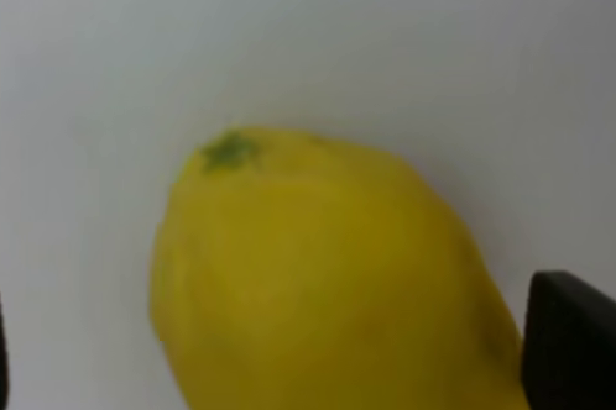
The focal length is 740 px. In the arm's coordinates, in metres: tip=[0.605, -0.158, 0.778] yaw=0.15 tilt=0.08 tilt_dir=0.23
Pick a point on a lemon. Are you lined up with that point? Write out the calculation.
Lemon: pixel (322, 290)
Where the gripper would land: (263, 311)
Error right in the picture ≈ 0.009 m
Error up in the picture ≈ 0.003 m
Picture right, in the arm's axes = (cos(yaw), sin(yaw)) = (cos(0.15), sin(0.15)) = (0.989, 0.149)
Picture up, in the arm's axes = (-sin(yaw), cos(yaw)) = (-0.149, 0.989)
Move = error right × picture right + error up × picture up = 0.009 × (0.989, 0.149) + 0.003 × (-0.149, 0.989) = (0.008, 0.004) m
New position = tip + move = (0.605, -0.158) + (0.008, 0.004) = (0.613, -0.154) m
Length of the move = √(0.008² + 0.004²) = 0.009 m
Lined up (within 0.02 m)? 0.009 < 0.02, so yes
